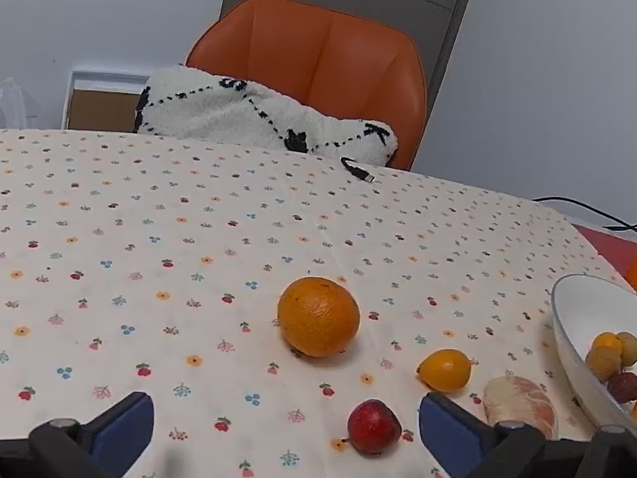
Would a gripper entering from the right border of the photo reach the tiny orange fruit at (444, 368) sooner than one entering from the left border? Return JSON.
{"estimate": "yes"}

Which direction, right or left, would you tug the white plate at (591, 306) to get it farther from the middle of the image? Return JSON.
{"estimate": "right"}

